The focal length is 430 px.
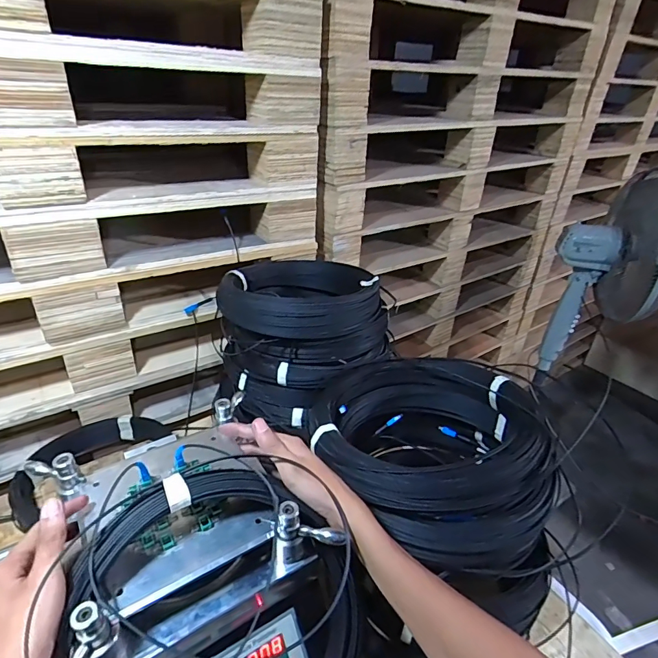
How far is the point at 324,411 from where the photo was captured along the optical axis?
587 millimetres

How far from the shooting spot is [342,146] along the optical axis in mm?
931

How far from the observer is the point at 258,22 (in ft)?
2.46

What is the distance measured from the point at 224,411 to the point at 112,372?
1.536 ft

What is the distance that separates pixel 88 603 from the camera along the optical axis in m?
0.33

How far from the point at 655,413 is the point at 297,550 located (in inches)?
99.18

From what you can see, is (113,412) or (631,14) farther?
(631,14)

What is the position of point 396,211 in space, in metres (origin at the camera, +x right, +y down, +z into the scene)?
(0.196, -0.343, 1.243)

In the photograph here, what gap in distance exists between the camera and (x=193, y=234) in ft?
3.57

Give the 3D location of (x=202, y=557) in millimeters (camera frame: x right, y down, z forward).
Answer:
(-118, 213, 398)

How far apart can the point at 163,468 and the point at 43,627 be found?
0.18m

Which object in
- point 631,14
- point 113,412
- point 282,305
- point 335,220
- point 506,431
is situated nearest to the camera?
point 506,431

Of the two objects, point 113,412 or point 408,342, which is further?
point 408,342

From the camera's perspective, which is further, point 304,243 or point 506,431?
point 304,243

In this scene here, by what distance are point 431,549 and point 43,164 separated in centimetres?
77.7

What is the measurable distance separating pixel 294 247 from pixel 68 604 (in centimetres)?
77.5

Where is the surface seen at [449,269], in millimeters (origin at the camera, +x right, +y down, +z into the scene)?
(387, -191, 1371)

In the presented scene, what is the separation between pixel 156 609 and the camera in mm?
375

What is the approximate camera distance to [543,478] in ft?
1.68

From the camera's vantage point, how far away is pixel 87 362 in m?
0.84

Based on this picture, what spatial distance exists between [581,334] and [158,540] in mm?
2672

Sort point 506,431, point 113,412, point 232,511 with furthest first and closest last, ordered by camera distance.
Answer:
point 113,412
point 506,431
point 232,511

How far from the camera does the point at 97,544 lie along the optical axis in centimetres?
36.1
